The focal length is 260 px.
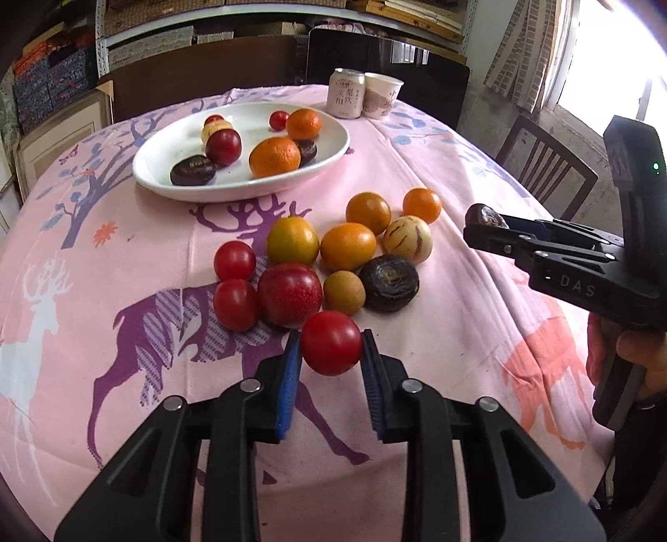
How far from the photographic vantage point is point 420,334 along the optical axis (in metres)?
0.165

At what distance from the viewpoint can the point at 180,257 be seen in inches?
6.88

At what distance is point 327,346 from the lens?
4.12 inches

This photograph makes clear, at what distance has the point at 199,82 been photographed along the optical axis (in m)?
0.739

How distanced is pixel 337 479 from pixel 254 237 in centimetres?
17.6

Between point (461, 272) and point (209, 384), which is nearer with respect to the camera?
point (209, 384)

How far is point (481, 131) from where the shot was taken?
1.195 metres

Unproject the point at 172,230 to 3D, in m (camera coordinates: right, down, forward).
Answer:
(-0.135, -0.038, 0.189)

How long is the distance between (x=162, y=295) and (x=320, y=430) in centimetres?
13.8

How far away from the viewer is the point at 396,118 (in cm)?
42.2

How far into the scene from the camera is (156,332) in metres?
0.139

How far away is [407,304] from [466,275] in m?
0.072

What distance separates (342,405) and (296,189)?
0.197m

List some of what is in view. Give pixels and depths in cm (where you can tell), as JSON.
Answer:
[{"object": "paper cup", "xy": [382, 97], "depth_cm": 36.9}, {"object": "drink can", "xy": [345, 93], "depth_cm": 35.3}, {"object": "wooden chair", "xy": [542, 167]}, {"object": "white oval plate", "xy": [167, 184]}, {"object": "red tomato", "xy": [332, 343], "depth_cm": 10.5}]

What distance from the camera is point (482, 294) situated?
19.1 cm

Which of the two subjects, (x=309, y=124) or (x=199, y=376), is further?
(x=309, y=124)

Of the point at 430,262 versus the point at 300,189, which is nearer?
the point at 430,262

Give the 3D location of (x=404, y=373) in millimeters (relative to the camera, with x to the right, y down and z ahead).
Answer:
(28, 37, 89)
